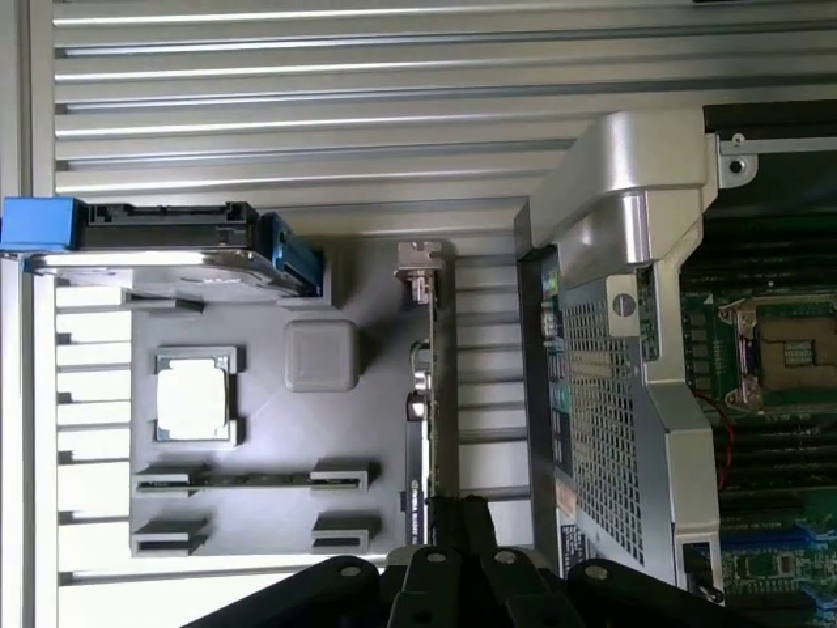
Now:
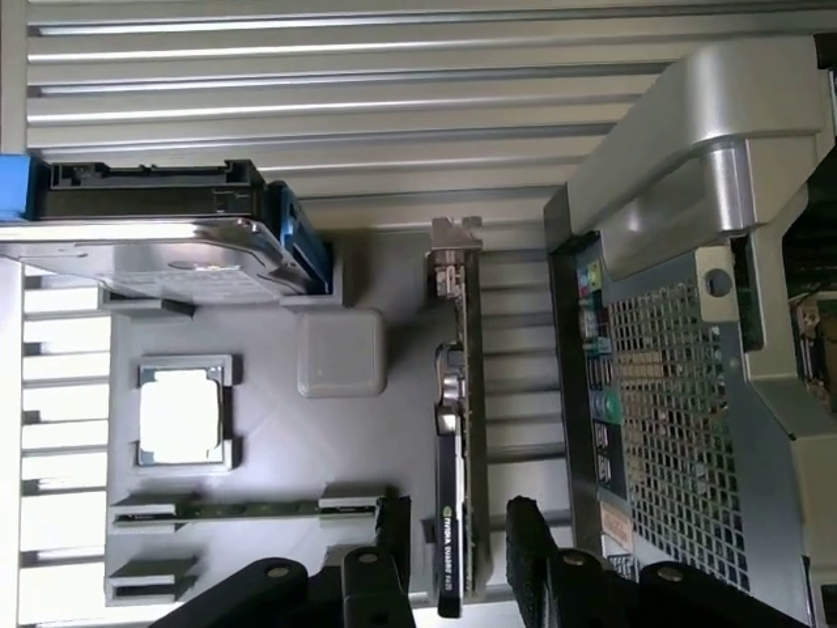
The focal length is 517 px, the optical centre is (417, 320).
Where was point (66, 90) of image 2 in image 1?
[89, 107]
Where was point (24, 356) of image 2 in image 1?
[57, 345]
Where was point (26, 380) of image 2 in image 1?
[60, 365]
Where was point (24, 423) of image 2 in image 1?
[58, 402]
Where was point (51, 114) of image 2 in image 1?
[77, 129]
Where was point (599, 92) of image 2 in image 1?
[570, 110]
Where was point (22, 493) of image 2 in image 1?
[59, 462]
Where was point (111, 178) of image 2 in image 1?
[136, 216]
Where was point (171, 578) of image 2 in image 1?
[186, 536]
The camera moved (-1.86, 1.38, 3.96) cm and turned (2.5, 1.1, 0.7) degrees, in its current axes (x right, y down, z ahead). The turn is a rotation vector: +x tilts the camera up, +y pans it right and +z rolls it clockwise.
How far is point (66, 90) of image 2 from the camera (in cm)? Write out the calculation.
Match in image 1: (89, 107)
Lens distortion: small
Corrected for the turn = (89, 107) rotated by (-2.5, -1.1, -0.7) degrees = (78, 135)
Parallax in y = 135 − 90 = 45 px
Pixels from centre = 135 − 320 = -185 px
Depth = (focal length × move down − pixels from centre × move ahead) ÷ parallax = (517 × 1.38 − (-185) × 3.96) ÷ 45 = (713.46 − (-732.6)) ÷ 45 = 1446.06 ÷ 45 = 32.1 cm
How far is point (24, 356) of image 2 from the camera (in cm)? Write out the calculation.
Match in image 1: (57, 345)
Lens distortion: small
Corrected for the turn = (57, 345) rotated by (-2.5, -1.1, -0.7) degrees = (41, 373)
Parallax in x = 41 − 24 = 17 px
Pixels from centre = 41 − 417 = -376 px
Depth = (focal length × move right − pixels from centre × move ahead) ÷ parallax = (517 × (-1.86) − (-376) × 3.96) ÷ 17 = (-961.62 − (-1488.96)) ÷ 17 = 527.34 ÷ 17 = 31.0 cm
